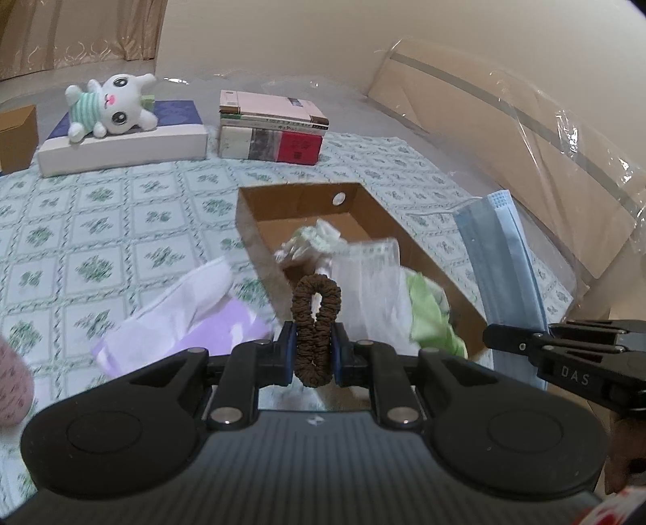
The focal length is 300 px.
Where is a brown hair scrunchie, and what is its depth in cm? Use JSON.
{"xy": [313, 370], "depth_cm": 13.9}
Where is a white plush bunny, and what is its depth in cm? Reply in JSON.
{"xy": [111, 106], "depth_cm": 39.9}
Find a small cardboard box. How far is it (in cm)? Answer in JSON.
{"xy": [270, 214], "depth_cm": 45.1}
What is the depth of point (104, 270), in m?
0.308
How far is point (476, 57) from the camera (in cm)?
103.7
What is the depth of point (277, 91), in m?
1.159
